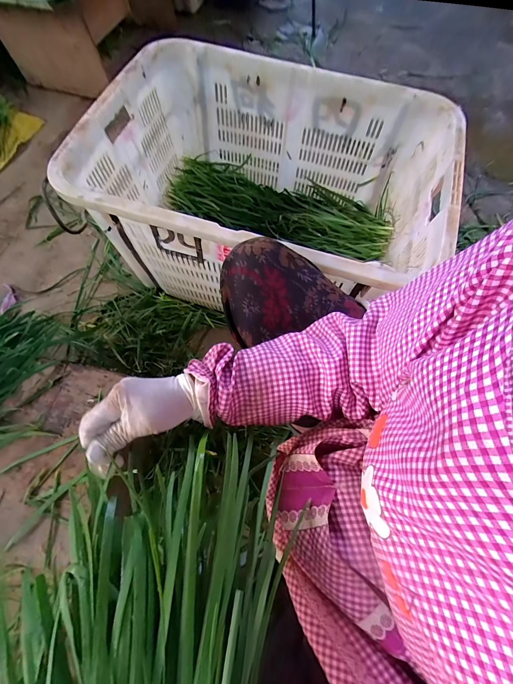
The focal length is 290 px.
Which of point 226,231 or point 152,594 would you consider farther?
point 226,231

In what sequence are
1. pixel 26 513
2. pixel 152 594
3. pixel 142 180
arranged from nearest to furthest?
pixel 152 594 < pixel 26 513 < pixel 142 180

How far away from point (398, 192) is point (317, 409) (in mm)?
697

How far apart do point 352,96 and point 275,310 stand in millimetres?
563

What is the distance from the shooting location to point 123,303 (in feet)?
2.534

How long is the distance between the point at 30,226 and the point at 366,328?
101.5cm

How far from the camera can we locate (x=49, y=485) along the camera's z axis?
1.467 ft

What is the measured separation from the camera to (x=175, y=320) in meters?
0.769

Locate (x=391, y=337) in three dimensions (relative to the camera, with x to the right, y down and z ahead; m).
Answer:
(0.131, -0.005, 0.282)

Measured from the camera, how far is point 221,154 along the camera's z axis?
0.808 metres

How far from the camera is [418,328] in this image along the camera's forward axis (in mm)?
244

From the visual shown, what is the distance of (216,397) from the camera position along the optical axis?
0.298 meters

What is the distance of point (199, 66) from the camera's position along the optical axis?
2.035ft

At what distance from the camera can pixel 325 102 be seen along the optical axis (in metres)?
0.640

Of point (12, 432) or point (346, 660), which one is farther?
point (12, 432)

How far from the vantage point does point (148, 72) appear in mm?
604

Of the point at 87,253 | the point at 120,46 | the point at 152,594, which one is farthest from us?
the point at 120,46

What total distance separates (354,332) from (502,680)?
248 millimetres

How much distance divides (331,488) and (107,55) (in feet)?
5.544

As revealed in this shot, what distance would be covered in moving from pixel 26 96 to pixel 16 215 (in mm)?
551

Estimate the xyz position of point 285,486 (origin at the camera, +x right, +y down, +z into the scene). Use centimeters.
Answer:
(3.4, 17.1, 34.4)

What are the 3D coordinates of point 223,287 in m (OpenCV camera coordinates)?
(-0.046, -0.076, 0.405)

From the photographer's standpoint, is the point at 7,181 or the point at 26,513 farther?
the point at 7,181
